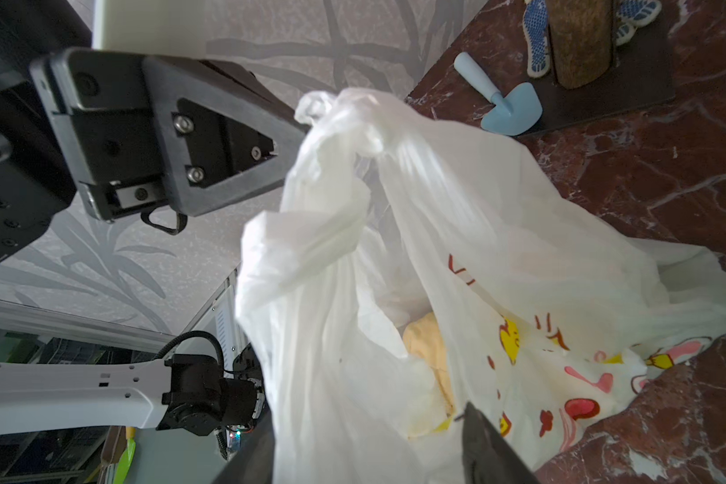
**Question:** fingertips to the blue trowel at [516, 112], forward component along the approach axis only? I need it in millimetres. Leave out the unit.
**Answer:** 372

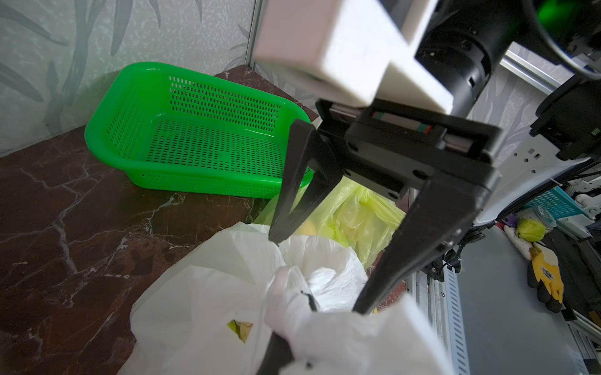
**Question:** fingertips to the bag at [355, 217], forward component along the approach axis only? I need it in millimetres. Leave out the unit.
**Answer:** 259

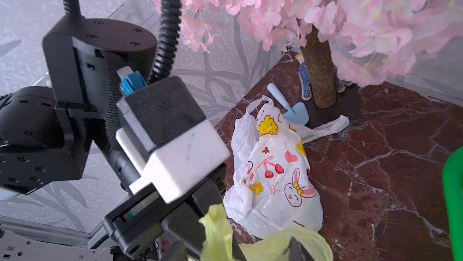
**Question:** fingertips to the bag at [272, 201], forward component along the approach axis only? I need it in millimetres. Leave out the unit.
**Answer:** 265

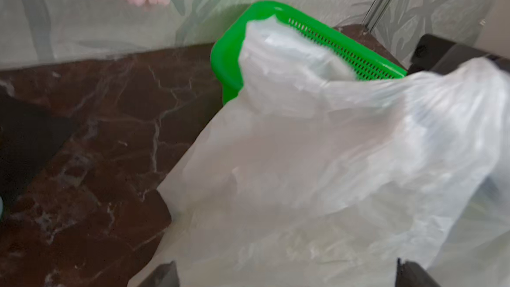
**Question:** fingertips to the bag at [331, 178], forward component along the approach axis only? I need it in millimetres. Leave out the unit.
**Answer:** 32

